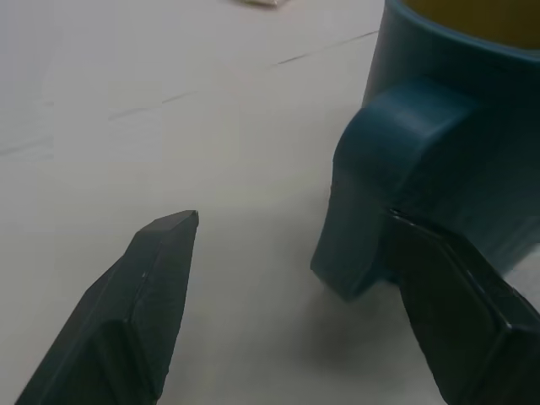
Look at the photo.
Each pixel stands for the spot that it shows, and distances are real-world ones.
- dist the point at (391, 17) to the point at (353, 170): 40 millimetres
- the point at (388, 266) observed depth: 89 millimetres
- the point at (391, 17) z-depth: 81 millimetres
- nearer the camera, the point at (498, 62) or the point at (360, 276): the point at (498, 62)
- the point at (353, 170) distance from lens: 78 millimetres
